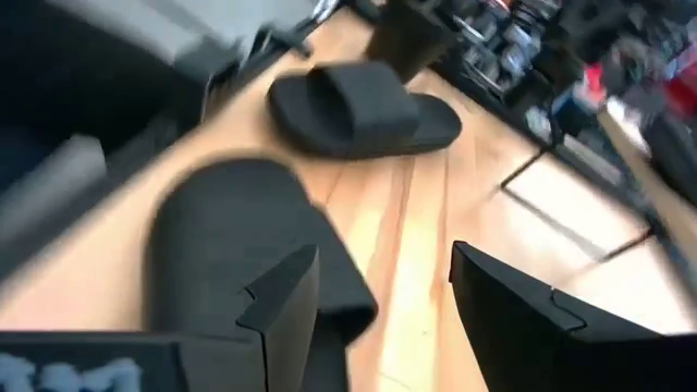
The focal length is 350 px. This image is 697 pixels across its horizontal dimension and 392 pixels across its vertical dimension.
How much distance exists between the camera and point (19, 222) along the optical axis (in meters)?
0.17

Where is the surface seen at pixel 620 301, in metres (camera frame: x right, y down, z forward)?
(0.336, 0.130, 0.432)

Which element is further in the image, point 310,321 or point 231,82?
point 231,82

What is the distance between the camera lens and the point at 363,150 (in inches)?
12.48

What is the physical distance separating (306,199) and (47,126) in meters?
0.19

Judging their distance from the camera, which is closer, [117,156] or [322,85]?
[117,156]

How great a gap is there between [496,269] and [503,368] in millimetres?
21

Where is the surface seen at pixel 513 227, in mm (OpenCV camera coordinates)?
(192, 36, 411)

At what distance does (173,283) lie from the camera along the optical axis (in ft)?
0.52

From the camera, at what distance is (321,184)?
11.37 inches

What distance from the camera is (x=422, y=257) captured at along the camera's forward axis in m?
0.30

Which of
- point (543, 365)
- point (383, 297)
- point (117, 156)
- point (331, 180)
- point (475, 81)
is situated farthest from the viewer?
point (475, 81)

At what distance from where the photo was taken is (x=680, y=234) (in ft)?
0.77

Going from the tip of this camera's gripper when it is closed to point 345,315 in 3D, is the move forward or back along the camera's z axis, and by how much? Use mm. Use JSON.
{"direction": "forward", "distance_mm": 65}

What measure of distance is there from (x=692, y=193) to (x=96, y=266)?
378mm

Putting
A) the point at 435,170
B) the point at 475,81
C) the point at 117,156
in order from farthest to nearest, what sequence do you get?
the point at 475,81 > the point at 435,170 > the point at 117,156

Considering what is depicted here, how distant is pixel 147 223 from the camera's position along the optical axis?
0.20 m

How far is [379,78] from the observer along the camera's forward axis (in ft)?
1.09

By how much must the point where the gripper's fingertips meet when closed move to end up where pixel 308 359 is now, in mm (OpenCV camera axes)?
(-30, 57, 52)

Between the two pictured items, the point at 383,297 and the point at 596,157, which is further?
the point at 596,157

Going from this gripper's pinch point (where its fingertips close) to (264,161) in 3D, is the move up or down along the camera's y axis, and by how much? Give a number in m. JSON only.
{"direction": "up", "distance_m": 0.043}

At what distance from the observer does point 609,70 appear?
39.2cm

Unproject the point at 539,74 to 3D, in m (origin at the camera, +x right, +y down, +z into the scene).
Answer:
(0.319, -0.205, 0.587)

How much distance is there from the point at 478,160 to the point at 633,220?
0.40 metres

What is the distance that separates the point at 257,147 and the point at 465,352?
221 millimetres

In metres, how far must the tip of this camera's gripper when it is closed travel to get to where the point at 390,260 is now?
0.17

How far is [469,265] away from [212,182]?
0.17 m
